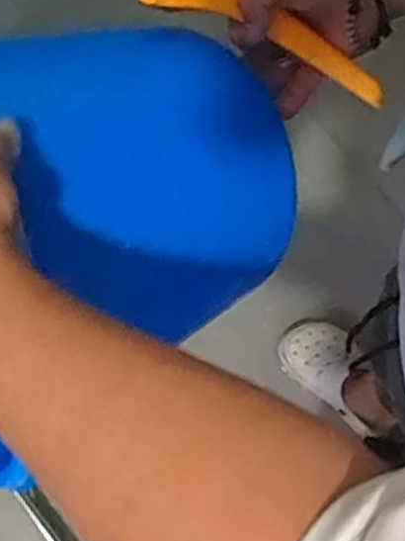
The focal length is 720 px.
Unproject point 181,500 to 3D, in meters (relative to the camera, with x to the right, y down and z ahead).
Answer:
(-0.006, 0.069, 0.212)

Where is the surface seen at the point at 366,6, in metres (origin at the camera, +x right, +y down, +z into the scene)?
(0.097, -0.156, 0.435)

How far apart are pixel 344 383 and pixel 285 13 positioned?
0.731 meters

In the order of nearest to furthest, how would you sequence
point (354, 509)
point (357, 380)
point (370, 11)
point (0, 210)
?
point (354, 509)
point (0, 210)
point (370, 11)
point (357, 380)

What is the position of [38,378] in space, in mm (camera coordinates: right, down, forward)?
(-53, 35, 231)

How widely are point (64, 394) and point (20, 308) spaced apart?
0.116 feet

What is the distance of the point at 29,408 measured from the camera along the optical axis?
0.752 feet

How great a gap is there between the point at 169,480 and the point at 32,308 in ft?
0.247

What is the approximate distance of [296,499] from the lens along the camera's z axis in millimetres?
214

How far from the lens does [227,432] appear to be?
22.6 cm

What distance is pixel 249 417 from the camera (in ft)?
0.759

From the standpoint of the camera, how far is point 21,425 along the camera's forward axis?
0.230 meters

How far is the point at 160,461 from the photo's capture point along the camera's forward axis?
0.717ft

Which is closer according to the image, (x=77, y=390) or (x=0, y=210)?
(x=77, y=390)

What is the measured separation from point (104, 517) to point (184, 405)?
1.65 inches

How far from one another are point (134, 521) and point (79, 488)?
0.068 feet

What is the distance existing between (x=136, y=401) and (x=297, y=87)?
0.326 metres

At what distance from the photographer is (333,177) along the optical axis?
3.802 ft

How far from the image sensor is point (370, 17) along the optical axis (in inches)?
17.30

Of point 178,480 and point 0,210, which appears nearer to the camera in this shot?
point 178,480

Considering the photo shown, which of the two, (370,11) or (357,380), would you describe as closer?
(370,11)

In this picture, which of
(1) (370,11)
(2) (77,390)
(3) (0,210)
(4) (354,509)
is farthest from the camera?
(1) (370,11)

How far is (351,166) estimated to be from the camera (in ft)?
3.794
